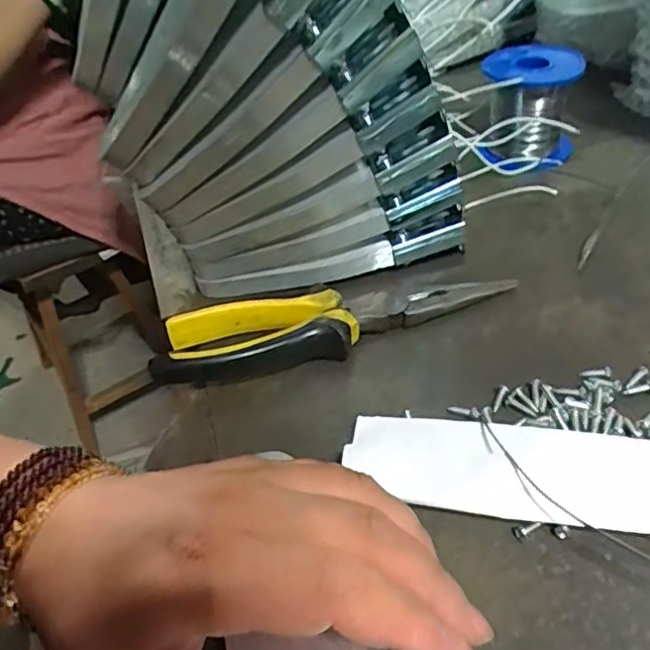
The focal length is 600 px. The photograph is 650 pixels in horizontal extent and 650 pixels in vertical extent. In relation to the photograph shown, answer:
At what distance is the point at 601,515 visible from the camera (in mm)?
229

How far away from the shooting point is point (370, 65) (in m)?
0.286

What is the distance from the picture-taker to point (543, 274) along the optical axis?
34.7cm

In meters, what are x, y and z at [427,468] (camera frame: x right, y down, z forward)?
(0.042, 0.059, 0.247)

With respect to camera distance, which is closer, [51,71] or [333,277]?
[333,277]

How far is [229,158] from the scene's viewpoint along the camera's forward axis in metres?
0.298

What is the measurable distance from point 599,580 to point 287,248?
215 mm

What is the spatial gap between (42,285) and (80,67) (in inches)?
23.44

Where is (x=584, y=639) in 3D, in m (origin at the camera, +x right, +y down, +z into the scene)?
(0.089, 0.108, 0.208)

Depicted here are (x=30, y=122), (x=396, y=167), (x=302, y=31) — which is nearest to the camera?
(x=302, y=31)

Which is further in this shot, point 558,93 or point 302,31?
point 558,93

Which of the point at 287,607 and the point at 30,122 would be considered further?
the point at 30,122

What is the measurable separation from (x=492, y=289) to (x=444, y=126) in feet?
0.296

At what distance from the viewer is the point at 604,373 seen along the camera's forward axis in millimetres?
282

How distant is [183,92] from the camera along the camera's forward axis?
281 millimetres

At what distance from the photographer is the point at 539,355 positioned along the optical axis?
29.9 cm

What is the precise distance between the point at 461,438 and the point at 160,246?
24.7 centimetres

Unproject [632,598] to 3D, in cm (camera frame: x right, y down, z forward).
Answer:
(10.9, 9.7, 21.4)

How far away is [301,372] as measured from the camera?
30.7 centimetres

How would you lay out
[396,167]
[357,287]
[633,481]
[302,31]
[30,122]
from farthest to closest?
[30,122] → [357,287] → [396,167] → [302,31] → [633,481]

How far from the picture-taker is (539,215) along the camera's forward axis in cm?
38.3

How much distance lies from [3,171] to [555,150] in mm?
707

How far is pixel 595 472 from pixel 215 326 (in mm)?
193
